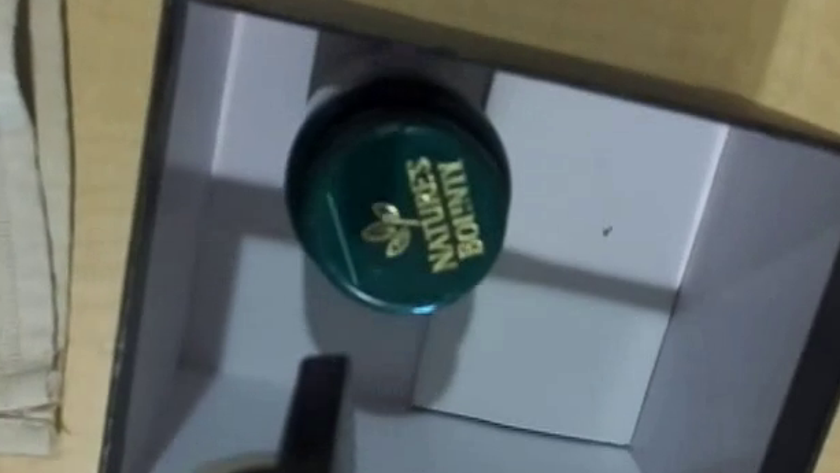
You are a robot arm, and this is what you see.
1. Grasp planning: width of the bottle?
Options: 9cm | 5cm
5cm
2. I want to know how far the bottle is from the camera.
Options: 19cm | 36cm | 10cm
19cm
